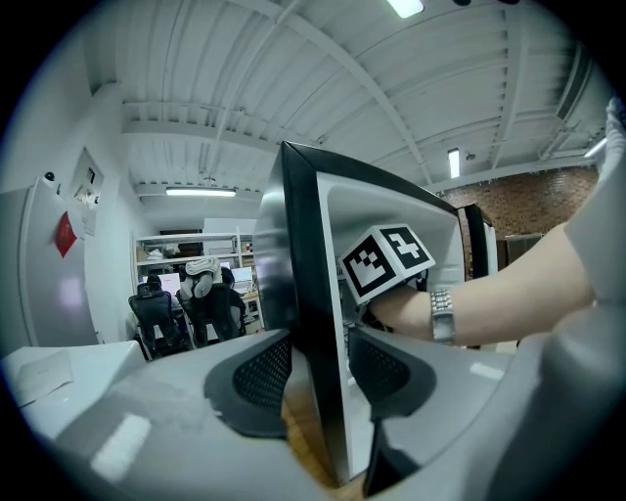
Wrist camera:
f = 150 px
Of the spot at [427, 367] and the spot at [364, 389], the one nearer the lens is the spot at [427, 367].
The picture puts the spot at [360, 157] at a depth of 234.7 centimeters.
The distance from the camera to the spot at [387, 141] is 191.3 centimeters.
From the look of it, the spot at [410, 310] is 15.9 centimeters from the camera.
